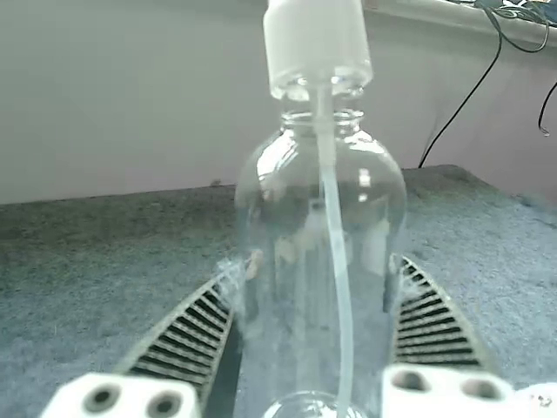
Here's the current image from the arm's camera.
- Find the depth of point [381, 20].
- 509 millimetres
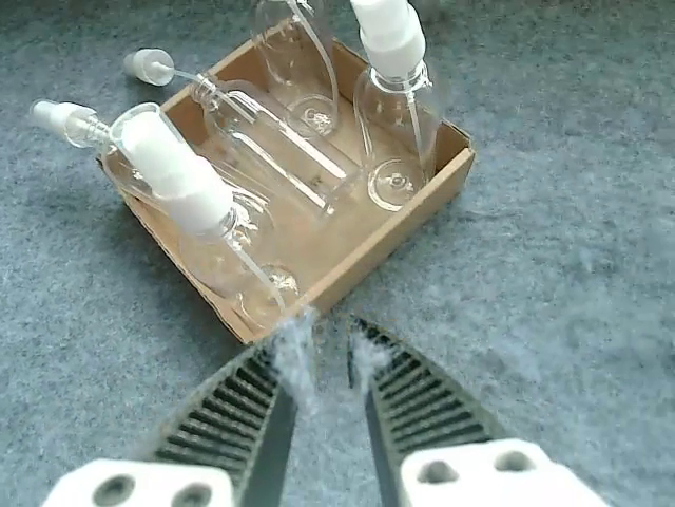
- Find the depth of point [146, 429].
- 257 millimetres
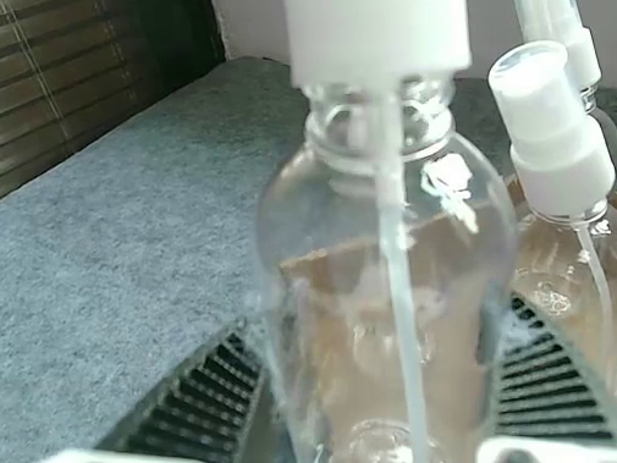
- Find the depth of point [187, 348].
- 284 millimetres
